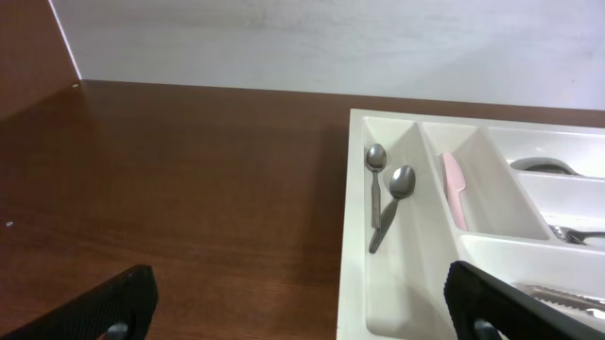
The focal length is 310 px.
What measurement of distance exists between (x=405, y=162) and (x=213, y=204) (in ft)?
0.816

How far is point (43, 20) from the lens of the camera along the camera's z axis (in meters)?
0.578

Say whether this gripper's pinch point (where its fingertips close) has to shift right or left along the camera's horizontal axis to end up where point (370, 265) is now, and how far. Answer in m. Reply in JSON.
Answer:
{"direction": "right", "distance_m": 0.063}

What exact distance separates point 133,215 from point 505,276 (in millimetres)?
374

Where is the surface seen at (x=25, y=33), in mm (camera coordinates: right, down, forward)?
(-499, -247, 547)

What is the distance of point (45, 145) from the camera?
1.481 ft

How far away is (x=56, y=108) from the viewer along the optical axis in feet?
1.807

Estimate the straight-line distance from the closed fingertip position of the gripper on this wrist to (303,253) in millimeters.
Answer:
209

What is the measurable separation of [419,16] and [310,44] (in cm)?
19.5

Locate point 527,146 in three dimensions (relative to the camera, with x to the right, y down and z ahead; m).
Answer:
(0.300, -0.032, 0.408)

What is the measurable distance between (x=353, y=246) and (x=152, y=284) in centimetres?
16.9

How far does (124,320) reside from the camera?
0.080 m

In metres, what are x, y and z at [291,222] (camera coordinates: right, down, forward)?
(-0.013, 0.056, 0.332)

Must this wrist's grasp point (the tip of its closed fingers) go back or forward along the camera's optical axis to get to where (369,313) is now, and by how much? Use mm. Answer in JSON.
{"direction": "forward", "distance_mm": 156}

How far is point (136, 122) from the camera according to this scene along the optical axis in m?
0.511

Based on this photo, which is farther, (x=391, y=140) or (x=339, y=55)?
(x=339, y=55)

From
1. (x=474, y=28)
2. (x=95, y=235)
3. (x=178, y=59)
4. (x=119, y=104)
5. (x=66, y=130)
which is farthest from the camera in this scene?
(x=178, y=59)

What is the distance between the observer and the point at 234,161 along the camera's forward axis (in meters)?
0.423

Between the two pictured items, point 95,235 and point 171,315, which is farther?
point 95,235

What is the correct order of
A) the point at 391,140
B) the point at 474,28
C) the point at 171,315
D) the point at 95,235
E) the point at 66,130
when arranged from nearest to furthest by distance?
1. the point at 171,315
2. the point at 95,235
3. the point at 391,140
4. the point at 66,130
5. the point at 474,28

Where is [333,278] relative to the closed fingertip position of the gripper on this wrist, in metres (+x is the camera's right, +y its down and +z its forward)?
(0.028, 0.063, 0.182)

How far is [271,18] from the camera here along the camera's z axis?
0.559 m

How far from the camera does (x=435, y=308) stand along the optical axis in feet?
0.823

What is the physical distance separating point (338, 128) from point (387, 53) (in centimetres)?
19.1

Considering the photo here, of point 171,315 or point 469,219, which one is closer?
point 171,315

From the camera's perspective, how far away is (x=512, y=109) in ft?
1.869

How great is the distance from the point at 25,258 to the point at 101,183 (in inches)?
4.50
